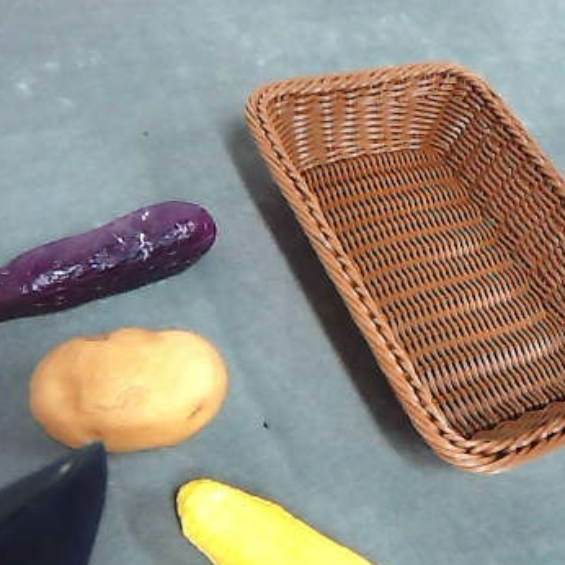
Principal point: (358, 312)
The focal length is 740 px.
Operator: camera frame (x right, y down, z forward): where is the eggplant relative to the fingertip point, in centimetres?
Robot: (-11.8, -6.8, 29.9)
